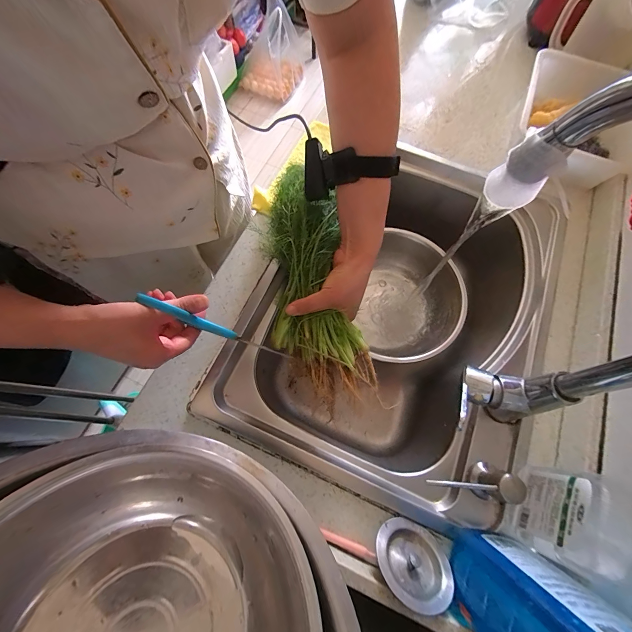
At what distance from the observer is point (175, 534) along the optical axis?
31.0 centimetres

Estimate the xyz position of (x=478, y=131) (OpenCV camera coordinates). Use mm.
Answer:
(318, -362, 594)

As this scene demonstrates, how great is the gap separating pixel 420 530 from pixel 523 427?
0.19m

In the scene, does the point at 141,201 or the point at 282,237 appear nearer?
the point at 141,201

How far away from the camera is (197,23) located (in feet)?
0.83

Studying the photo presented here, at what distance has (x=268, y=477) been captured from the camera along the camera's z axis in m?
0.29

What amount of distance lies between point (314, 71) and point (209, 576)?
2.18 meters

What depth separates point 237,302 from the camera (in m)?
0.46

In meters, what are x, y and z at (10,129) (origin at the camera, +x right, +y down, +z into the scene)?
(-0.201, -0.123, 0.199)

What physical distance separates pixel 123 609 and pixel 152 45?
0.47 m

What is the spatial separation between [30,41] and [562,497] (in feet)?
1.78

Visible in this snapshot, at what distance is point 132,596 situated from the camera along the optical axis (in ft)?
0.92

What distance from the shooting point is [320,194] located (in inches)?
15.29

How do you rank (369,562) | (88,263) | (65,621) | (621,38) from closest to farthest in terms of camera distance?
(65,621) < (369,562) < (88,263) < (621,38)

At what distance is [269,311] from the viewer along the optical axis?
0.46 m

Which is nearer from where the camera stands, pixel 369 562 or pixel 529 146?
pixel 529 146

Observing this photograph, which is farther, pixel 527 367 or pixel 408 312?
pixel 408 312

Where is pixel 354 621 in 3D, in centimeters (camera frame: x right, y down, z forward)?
(3.0, 23.7, 23.5)

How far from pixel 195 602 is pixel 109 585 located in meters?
0.08

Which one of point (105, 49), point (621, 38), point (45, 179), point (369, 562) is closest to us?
point (105, 49)

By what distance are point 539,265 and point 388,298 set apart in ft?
0.82

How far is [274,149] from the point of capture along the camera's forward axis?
1552mm

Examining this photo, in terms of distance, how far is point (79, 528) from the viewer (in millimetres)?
270
